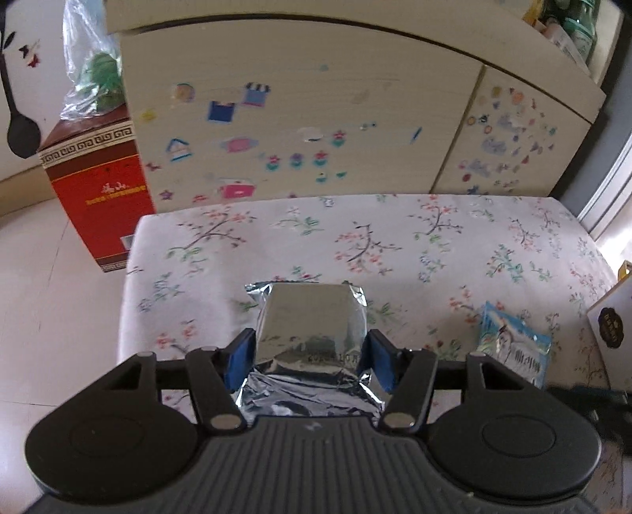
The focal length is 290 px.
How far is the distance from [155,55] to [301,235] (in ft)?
0.550

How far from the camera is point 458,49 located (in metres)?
0.157

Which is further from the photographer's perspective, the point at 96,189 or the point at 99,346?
the point at 99,346

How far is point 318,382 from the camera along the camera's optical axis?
0.116 meters

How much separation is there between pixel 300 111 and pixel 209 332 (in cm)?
15.7

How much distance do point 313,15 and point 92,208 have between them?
1.405 ft

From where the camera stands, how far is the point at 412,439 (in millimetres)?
55

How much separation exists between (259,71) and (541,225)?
352 millimetres

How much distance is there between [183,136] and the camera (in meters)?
0.176

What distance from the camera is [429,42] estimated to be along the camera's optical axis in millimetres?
153

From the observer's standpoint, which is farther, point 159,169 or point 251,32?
point 159,169

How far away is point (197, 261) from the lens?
0.638ft

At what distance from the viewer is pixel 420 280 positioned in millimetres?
208

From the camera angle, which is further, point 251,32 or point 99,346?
point 99,346

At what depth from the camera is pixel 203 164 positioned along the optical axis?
0.200 m

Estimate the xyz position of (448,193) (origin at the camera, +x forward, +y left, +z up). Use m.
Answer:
(0.291, -0.148, 0.078)

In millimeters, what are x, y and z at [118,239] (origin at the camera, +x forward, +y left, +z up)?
(438, 343, 45)

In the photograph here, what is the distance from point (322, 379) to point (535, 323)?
19.5 centimetres

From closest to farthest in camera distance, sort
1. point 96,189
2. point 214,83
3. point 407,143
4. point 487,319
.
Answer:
point 214,83, point 487,319, point 407,143, point 96,189

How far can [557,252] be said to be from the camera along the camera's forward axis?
0.842ft

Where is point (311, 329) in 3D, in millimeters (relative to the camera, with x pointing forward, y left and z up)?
(129, 1, -29)

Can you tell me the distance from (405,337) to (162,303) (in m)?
0.158

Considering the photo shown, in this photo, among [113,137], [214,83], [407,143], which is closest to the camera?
[214,83]
